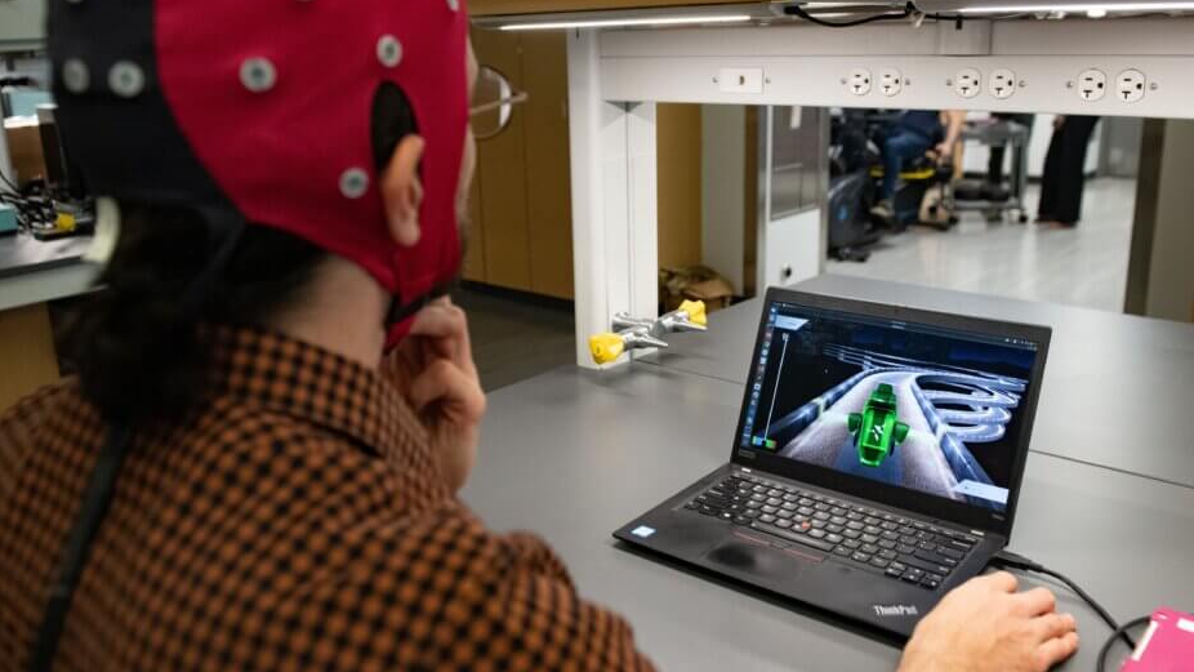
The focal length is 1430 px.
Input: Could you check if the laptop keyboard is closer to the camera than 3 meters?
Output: yes
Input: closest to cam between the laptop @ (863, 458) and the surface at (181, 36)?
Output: surface at (181, 36)
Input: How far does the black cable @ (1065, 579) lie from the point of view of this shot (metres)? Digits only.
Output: 1.44
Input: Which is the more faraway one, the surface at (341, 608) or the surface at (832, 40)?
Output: surface at (832, 40)
